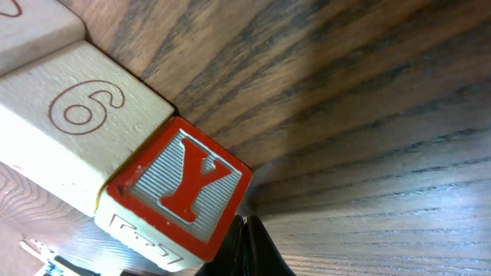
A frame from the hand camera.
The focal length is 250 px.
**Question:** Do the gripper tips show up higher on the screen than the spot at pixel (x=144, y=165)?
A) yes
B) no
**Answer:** B)

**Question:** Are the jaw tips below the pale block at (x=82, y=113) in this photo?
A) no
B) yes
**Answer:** B)

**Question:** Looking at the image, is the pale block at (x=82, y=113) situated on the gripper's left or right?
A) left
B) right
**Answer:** A)

